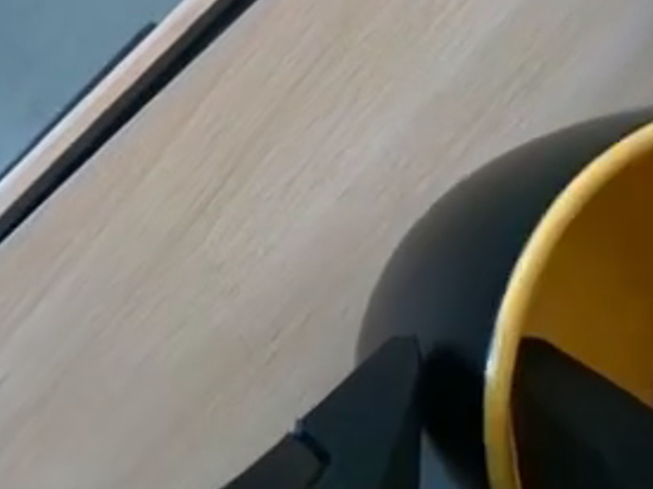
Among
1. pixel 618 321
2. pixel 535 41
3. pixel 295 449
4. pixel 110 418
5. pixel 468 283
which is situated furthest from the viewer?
pixel 535 41

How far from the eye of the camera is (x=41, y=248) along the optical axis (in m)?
0.218

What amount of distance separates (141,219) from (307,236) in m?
0.046

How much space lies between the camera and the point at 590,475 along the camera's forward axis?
70 mm

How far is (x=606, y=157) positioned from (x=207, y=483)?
0.144m

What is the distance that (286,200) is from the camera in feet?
0.723

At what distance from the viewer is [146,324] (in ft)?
0.694

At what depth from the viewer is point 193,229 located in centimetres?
21.9

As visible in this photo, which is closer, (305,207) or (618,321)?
(618,321)

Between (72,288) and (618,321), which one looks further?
(72,288)

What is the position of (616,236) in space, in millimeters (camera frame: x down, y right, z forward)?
(-2, 54, 140)

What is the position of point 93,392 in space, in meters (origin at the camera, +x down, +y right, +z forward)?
(0.039, -0.060, 0.207)

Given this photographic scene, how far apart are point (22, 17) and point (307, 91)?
4.088 feet

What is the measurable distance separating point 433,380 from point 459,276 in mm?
15

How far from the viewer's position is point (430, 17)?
0.236 meters

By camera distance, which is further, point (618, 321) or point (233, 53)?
point (233, 53)

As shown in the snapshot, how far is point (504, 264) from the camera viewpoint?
0.094 m

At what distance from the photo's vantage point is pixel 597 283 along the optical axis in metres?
0.147

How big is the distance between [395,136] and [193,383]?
90 millimetres

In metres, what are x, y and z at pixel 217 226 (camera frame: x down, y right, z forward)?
(-0.005, -0.030, 0.219)

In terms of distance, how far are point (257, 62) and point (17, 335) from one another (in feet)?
0.333

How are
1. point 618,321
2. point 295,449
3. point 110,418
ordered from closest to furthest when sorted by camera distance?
point 295,449, point 618,321, point 110,418

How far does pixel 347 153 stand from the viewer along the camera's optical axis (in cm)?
22.4
